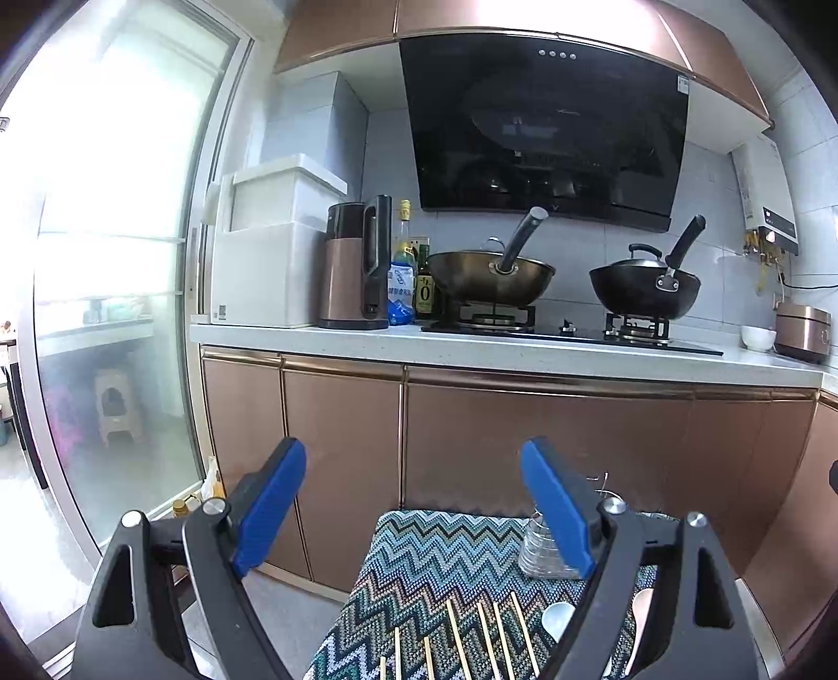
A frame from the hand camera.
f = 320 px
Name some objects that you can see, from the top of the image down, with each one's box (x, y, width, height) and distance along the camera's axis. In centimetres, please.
- white plastic container: [210, 154, 137, 174]; 59.2 cm
- electric kettle: [318, 195, 74, 135]; 61.8 cm
- black wok: [427, 207, 129, 100]; 67.2 cm
- black wok: [590, 215, 115, 105]; 55.9 cm
- metal wire basket: [518, 472, 104, 108]; 38.0 cm

